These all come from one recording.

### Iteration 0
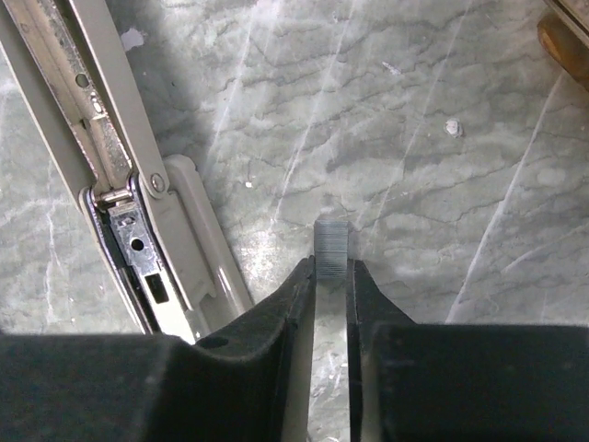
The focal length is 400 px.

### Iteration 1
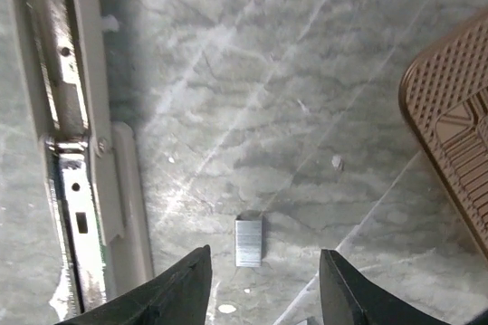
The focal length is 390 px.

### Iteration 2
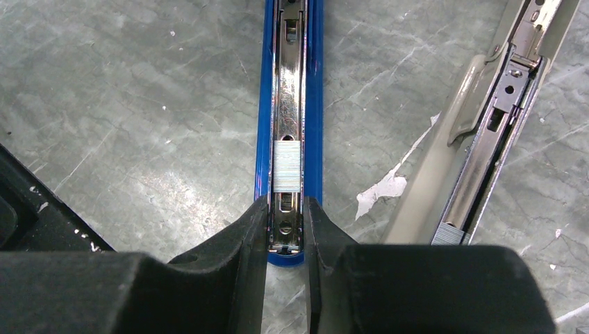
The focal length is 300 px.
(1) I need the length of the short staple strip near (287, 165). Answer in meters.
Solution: Around 0.024 m
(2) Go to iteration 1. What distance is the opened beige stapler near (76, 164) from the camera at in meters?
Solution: Around 0.155 m
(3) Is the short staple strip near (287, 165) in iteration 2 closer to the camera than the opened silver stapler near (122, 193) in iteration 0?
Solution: No
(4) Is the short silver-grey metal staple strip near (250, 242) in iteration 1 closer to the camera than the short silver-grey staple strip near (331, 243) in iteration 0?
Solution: No
